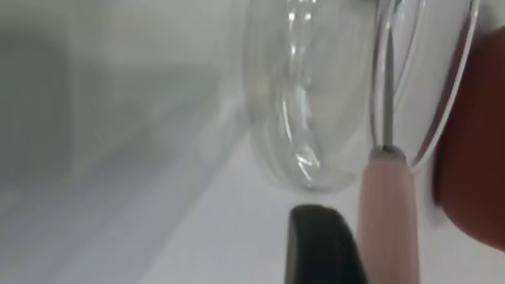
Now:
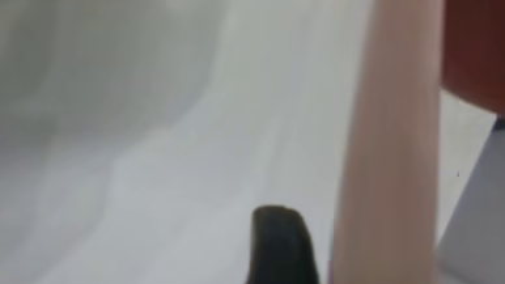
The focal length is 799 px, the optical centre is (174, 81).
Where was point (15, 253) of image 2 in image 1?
out of view
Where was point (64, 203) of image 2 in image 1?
out of view
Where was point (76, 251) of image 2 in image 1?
out of view
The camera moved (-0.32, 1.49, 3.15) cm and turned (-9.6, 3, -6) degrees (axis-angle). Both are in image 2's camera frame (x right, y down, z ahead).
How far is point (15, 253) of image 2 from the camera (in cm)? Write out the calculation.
Same point in image 1: out of view, so can't triangulate
Depth: about 14.6 cm
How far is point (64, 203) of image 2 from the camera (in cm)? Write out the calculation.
Same point in image 1: out of view, so can't triangulate
Depth: about 15.3 cm
